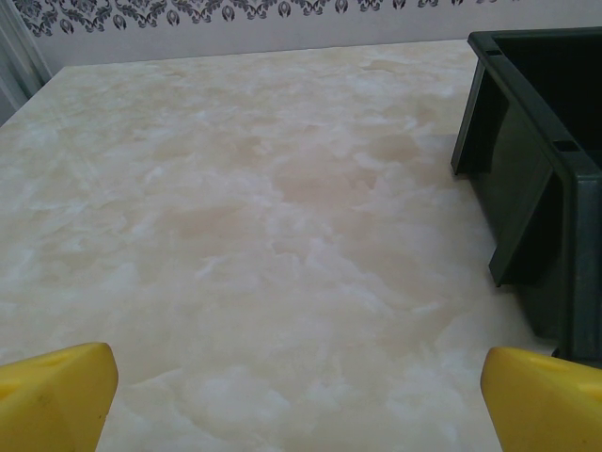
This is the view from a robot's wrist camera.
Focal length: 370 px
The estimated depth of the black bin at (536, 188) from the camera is 14.6 cm.
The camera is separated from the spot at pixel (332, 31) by 40.3 cm.
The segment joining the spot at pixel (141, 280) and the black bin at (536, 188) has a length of 19.6 cm.
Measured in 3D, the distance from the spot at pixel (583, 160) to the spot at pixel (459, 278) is 8.5 cm.
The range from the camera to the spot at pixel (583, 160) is 12.3 cm.
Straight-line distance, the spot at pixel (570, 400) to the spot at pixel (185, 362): 14.8 cm.
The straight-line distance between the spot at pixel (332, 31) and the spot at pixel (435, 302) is 33.6 cm.
